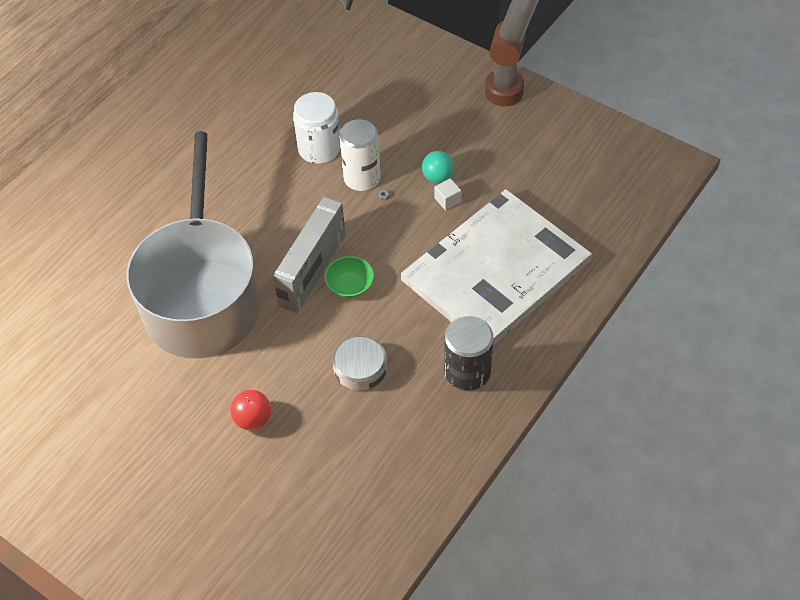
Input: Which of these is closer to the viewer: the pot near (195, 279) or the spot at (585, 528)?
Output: The pot near (195, 279)
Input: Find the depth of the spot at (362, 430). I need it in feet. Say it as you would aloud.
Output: Six feet
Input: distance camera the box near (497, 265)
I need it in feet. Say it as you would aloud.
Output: Six feet
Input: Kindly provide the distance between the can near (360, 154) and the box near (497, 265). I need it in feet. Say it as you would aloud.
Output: One foot
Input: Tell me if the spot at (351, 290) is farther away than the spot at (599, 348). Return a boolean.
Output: False
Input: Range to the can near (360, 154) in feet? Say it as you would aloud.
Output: Seven feet
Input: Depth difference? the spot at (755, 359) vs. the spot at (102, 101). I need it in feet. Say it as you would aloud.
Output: Two feet
